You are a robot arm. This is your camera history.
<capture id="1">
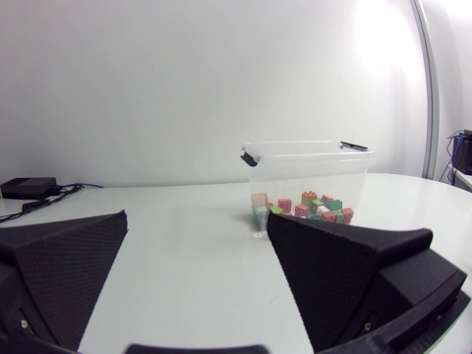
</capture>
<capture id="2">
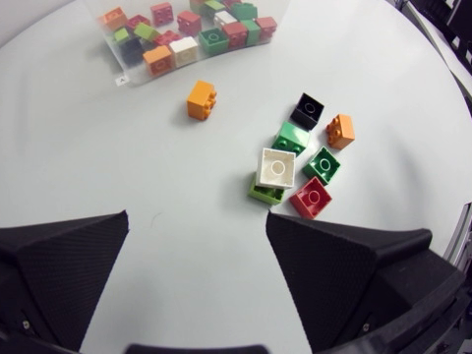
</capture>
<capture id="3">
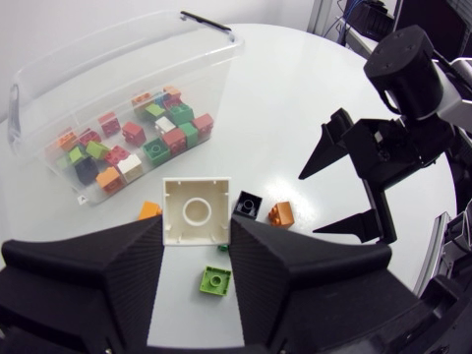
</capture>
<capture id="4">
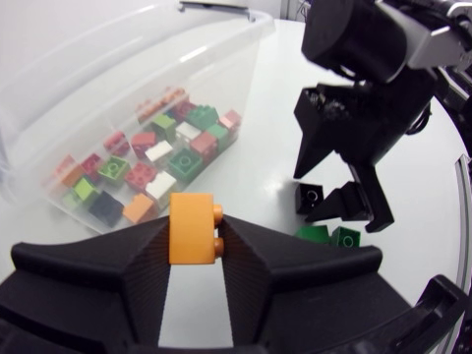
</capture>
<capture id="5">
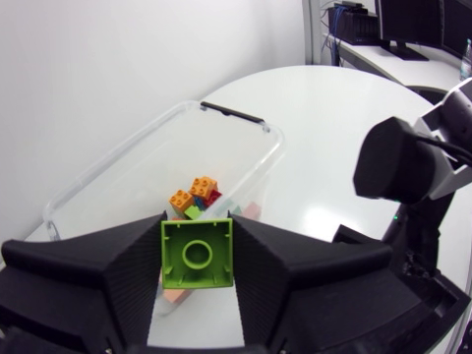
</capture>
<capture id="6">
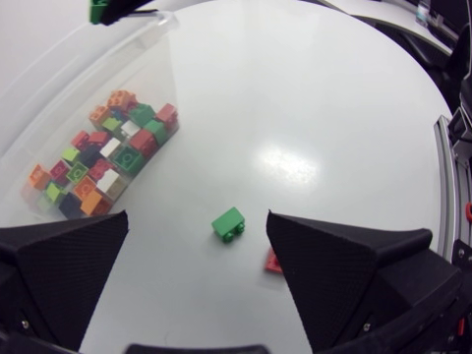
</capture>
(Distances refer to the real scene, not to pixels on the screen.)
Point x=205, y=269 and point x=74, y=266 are 20 centimetres apart.
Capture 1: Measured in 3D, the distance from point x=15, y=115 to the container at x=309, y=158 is 108 centimetres.
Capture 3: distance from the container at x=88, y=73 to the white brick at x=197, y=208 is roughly 31 centimetres
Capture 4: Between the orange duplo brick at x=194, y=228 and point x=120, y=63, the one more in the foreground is the orange duplo brick at x=194, y=228.
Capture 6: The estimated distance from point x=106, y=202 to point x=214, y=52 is 39 centimetres.
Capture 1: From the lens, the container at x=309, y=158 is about 39 centimetres away.
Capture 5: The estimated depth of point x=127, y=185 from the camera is 30 centimetres.
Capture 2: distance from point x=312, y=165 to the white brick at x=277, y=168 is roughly 4 centimetres
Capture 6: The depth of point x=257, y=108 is 36 centimetres.
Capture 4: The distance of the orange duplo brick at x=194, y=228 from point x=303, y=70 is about 50 centimetres.
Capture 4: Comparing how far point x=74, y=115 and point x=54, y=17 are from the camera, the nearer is point x=74, y=115.
